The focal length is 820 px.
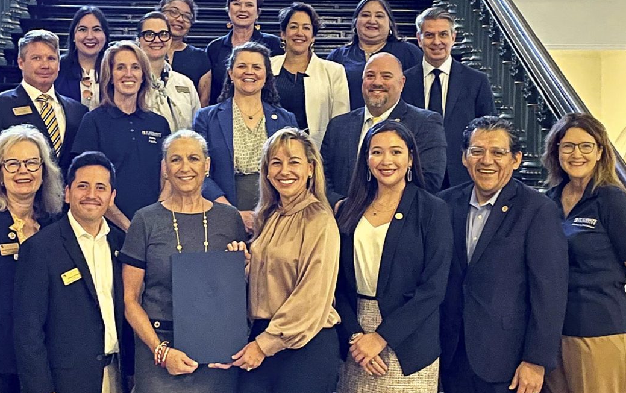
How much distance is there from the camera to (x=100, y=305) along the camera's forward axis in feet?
9.69

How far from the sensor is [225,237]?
9.90ft

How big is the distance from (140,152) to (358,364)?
1383 millimetres

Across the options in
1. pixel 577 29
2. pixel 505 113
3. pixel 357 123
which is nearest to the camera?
pixel 357 123

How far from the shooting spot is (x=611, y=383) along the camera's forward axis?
308 centimetres

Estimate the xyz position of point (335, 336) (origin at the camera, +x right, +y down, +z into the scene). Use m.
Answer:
(0.08, 0.51, 2.98)

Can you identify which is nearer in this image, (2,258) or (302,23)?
(2,258)

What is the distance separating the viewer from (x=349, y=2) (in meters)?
6.99

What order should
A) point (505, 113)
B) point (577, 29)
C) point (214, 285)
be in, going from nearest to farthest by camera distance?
point (214, 285)
point (505, 113)
point (577, 29)

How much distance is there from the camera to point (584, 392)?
3071 mm

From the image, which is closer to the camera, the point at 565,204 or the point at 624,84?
the point at 565,204

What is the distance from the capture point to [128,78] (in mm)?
3655

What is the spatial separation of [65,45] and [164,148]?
343 cm

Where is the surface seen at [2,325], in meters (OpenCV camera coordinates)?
(-1.12, 0.46, 2.92)

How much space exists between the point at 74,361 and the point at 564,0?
868cm

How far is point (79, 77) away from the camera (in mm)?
4335

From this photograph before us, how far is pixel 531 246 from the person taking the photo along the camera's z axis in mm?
3032

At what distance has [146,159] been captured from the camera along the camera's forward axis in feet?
11.9

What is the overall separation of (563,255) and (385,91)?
105cm

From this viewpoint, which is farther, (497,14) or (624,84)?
(624,84)

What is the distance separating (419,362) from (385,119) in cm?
104

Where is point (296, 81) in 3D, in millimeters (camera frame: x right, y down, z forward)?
(-84, -595, 4213)

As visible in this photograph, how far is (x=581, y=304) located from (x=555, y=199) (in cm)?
46
